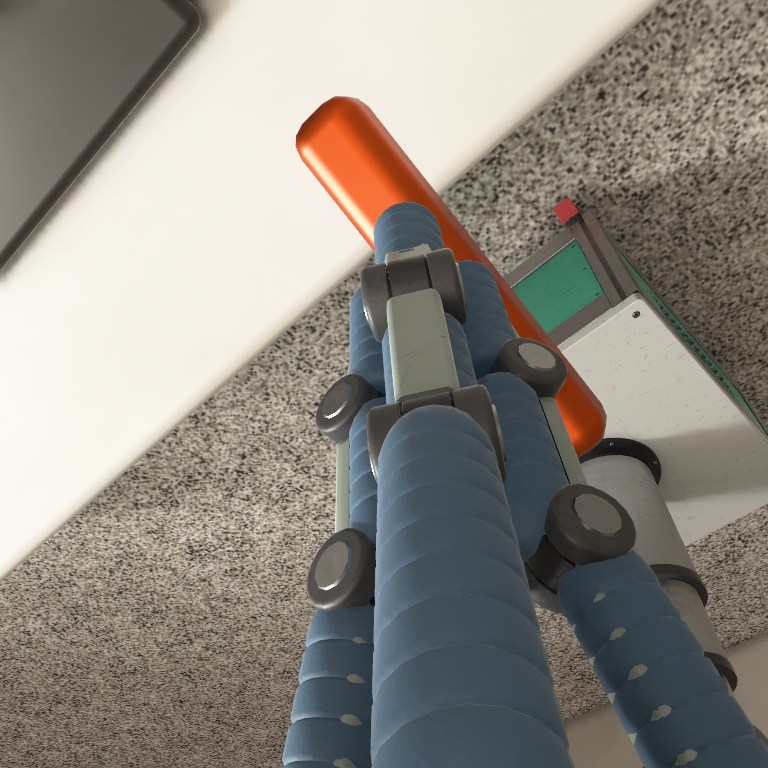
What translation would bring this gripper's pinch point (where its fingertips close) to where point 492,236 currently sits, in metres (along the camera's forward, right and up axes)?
(1.103, 0.180, 0.237)

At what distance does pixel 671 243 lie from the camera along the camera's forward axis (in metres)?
1.31

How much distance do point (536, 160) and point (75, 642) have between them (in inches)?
68.03

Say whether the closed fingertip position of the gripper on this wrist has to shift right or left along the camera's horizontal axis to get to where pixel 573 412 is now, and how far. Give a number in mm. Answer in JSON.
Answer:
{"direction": "right", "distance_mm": 46}

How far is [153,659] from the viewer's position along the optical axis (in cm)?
207.7

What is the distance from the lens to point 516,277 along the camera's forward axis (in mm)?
1232

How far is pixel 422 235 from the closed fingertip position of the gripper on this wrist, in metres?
0.02

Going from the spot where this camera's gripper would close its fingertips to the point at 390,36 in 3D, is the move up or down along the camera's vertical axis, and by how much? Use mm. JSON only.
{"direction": "up", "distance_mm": 156}

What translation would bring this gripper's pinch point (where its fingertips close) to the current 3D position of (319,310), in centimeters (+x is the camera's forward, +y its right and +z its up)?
(118.2, -12.8, 11.6)

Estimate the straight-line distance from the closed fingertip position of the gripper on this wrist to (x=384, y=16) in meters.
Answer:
0.25

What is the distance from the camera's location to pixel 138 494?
1644 millimetres

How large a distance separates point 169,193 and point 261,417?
3.677 feet

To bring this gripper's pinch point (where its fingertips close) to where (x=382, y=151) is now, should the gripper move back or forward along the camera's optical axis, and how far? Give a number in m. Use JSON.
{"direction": "forward", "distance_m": 0.035}

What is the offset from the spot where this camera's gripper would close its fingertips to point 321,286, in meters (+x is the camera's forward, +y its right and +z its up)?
(0.290, -0.048, 0.041)

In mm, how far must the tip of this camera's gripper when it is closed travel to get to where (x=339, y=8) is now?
251

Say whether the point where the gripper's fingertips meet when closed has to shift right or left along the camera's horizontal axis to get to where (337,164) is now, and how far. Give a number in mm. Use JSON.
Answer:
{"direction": "left", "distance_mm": 22}

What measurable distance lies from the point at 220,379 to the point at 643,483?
0.81 m

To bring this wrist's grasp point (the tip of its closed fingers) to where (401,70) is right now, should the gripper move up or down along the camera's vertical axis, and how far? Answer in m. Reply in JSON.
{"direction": "up", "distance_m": 0.143}

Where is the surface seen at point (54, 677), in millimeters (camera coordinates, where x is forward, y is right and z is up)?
(2109, -948, -844)

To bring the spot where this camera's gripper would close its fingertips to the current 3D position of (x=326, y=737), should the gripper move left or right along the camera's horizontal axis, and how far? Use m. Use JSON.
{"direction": "left", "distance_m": 0.017}
